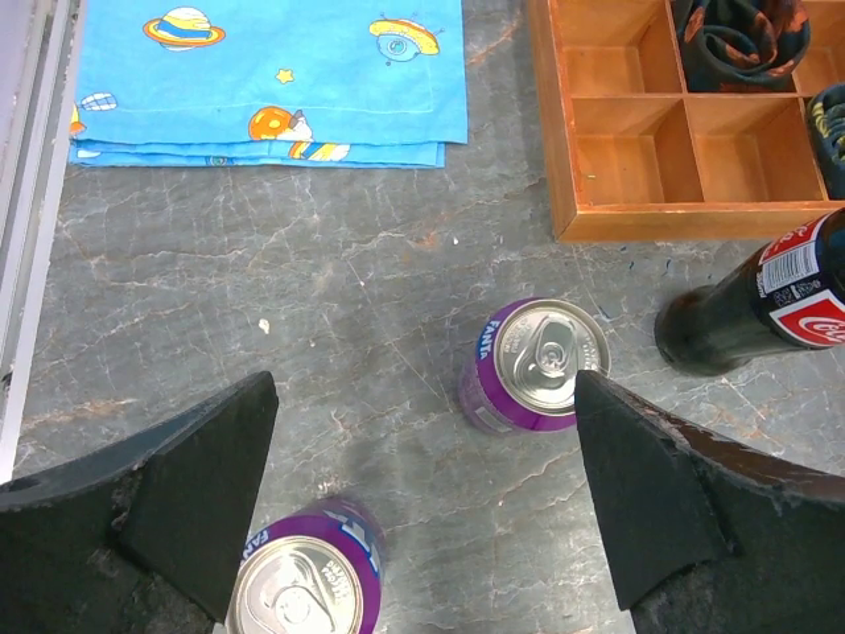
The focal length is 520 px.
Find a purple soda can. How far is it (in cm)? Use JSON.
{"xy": [535, 361], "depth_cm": 23.2}
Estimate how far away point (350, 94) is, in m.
0.387
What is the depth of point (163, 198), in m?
0.364
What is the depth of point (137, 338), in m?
0.338
